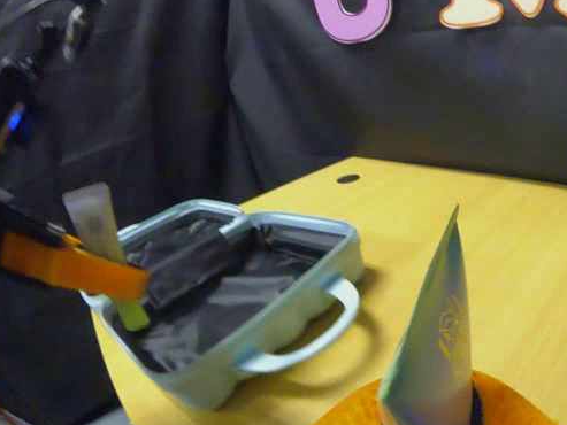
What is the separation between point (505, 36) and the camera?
1.639 feet

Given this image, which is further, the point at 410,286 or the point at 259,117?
the point at 259,117

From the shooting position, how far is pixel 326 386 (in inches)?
12.90

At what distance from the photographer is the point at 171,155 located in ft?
3.594

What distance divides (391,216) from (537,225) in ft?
0.816

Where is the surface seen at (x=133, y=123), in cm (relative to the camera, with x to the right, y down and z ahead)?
(-50.6, -30.4, 108.5)

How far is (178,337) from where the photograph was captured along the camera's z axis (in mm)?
461

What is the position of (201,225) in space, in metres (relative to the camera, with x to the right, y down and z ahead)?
(-0.162, 0.028, 0.708)

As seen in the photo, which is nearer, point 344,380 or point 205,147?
point 344,380

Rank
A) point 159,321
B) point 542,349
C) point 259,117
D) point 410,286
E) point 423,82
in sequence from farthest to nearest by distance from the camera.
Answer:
point 259,117 > point 423,82 > point 159,321 > point 410,286 > point 542,349

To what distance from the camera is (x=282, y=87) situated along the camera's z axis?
3.382 feet

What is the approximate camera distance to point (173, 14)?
3.060ft

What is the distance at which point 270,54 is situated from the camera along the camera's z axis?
0.997m

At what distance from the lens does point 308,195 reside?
0.804 meters

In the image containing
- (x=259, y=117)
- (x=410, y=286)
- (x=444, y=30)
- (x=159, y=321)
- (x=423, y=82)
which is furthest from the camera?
(x=259, y=117)

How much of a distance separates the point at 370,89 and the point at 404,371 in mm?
817

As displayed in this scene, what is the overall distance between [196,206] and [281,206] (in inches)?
7.31

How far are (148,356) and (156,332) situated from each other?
0.165ft

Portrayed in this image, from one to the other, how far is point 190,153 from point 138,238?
455mm

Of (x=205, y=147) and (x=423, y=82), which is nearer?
(x=423, y=82)

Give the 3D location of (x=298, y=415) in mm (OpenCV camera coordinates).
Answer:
(-5, 215, 305)

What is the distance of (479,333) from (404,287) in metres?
0.126

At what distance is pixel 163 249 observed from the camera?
2.160ft
